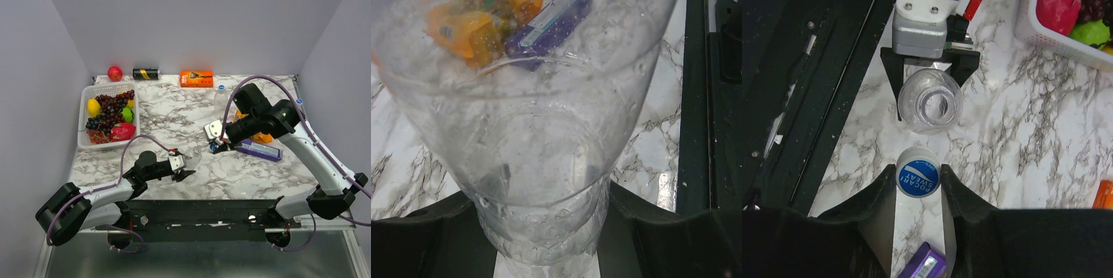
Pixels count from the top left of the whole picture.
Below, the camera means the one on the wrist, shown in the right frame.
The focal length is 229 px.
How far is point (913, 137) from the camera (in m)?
0.443
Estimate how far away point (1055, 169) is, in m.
0.528
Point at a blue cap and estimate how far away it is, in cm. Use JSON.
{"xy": [917, 179], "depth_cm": 13.5}
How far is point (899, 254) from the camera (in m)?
0.441
